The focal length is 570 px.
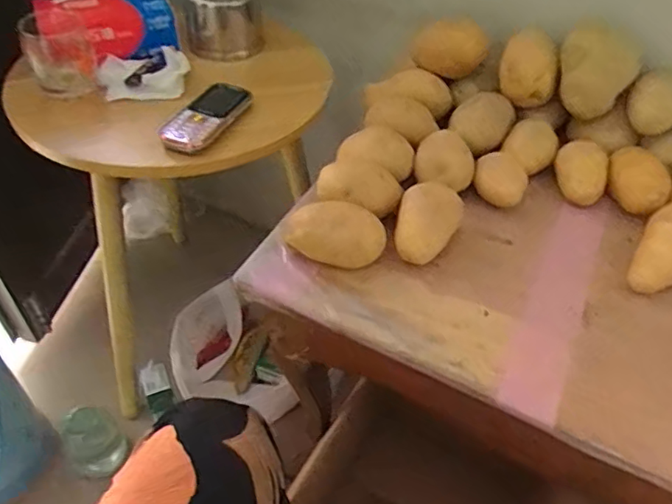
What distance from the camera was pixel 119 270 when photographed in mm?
1209

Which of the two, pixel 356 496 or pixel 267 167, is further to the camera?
pixel 267 167

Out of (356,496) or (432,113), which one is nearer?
(432,113)

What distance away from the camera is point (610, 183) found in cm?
59.3

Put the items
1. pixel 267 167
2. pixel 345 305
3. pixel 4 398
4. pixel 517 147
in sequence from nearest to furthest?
pixel 345 305 → pixel 517 147 → pixel 4 398 → pixel 267 167

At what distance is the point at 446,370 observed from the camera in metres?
0.462

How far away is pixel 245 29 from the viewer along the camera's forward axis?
2.480 ft

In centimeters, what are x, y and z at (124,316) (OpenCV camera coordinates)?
(-45.0, 13.7, 121.3)

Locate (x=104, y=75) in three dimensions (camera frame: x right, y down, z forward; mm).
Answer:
(-274, -209, 674)

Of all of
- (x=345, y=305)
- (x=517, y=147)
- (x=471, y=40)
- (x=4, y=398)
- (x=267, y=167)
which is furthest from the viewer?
(x=267, y=167)

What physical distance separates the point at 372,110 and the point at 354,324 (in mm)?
272

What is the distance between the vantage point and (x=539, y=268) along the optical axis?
1.782 ft

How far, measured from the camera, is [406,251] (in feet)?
1.736

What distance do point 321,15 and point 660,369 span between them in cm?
70.5

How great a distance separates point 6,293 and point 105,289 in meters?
0.219

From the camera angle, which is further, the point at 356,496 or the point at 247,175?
the point at 247,175

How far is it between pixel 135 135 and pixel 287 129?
0.534 ft

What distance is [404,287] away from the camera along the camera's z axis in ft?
1.697

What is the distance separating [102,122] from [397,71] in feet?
1.153

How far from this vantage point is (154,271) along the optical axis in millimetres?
1236

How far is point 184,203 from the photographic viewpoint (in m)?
1.260

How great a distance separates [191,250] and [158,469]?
34.22 inches

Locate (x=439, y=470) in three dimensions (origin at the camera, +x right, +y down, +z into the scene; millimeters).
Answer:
(161, 340, 885)
